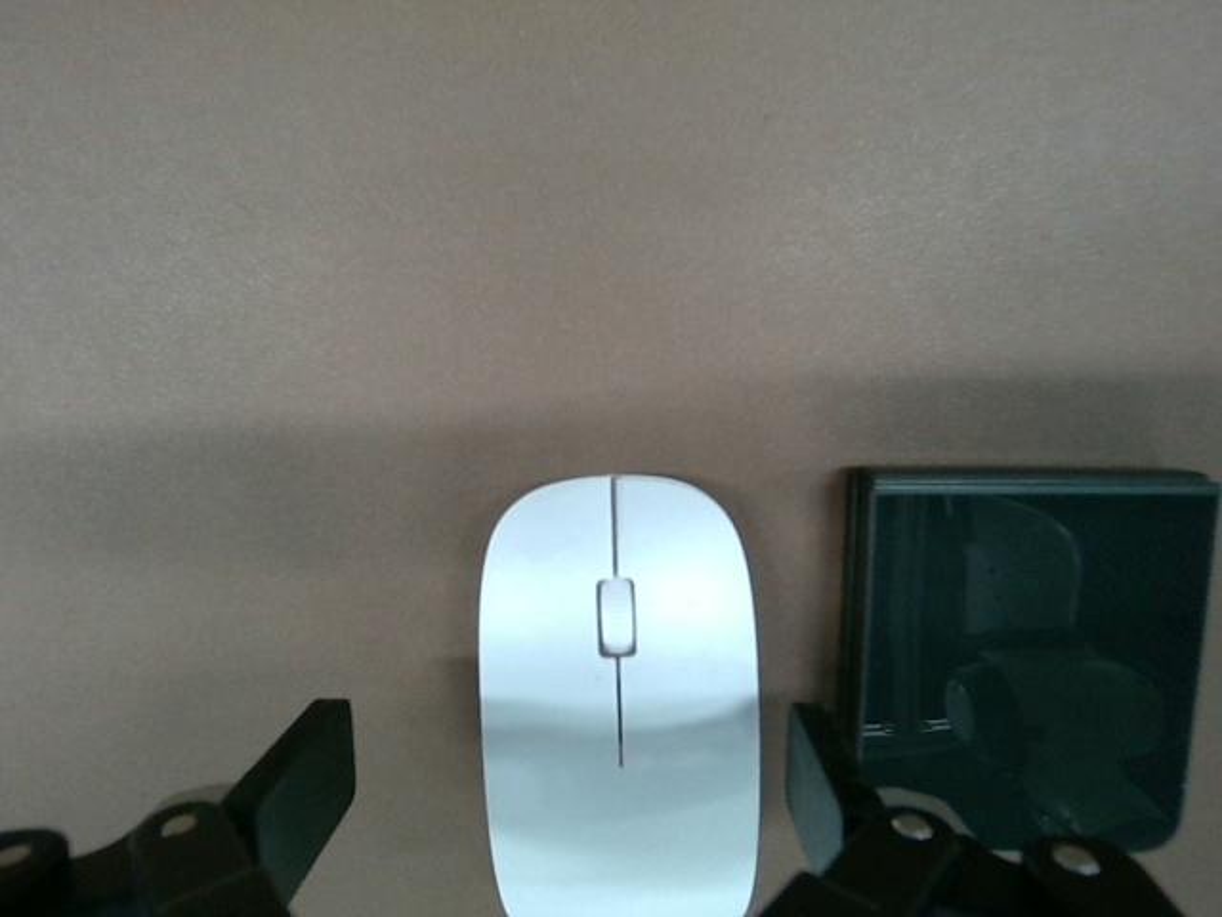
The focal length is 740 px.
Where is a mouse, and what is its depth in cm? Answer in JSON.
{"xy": [617, 606], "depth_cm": 14.3}
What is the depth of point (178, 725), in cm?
17.2
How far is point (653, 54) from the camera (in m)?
0.15
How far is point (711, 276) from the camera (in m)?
0.16
